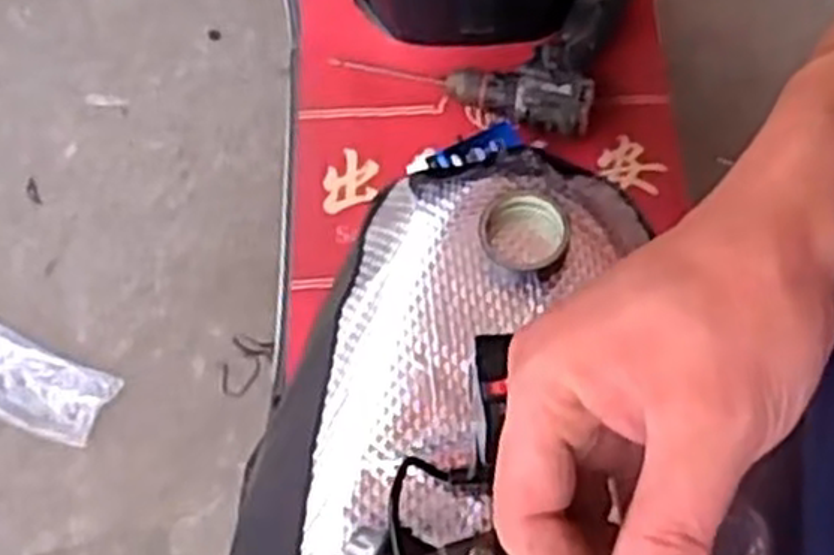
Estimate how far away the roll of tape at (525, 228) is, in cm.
56.7
